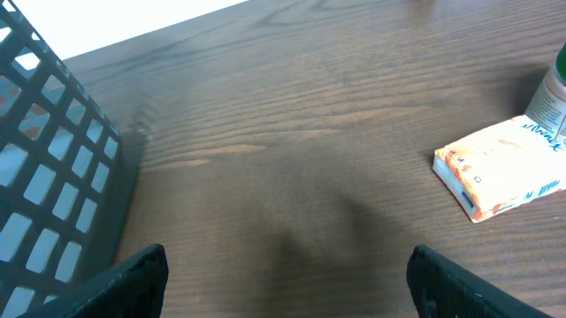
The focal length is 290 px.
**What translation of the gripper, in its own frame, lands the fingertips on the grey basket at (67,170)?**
left: 16.0 cm, down: 2.8 cm, forward: 11.4 cm

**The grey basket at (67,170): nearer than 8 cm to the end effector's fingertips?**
no

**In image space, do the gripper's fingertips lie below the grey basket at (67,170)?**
yes

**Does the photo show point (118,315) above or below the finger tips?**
below

